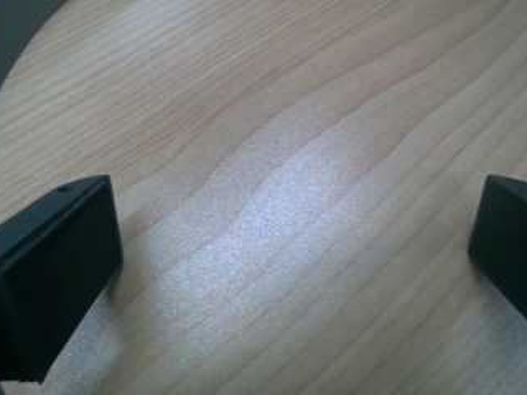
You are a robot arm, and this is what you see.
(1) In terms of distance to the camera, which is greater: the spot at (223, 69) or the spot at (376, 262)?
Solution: The spot at (223, 69), by depth.
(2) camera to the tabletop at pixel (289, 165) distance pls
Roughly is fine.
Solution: It's roughly 11 cm from the lens.
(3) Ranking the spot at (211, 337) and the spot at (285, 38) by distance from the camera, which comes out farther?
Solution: Farther: the spot at (285, 38)
